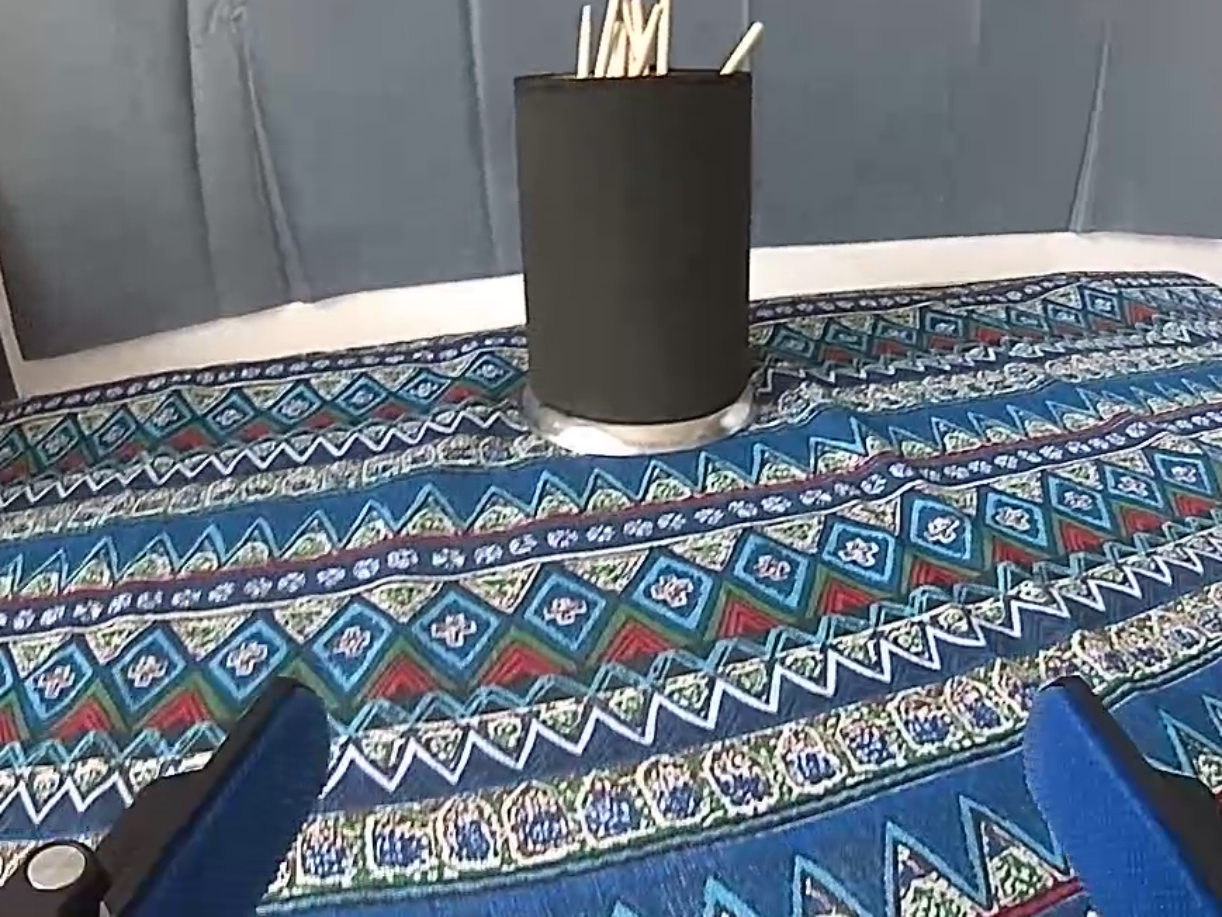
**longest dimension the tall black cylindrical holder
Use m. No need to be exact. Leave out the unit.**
0.16

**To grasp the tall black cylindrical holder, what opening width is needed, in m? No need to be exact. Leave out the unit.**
0.10

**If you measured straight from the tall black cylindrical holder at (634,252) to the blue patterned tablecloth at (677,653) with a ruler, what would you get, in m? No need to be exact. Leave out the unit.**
0.17

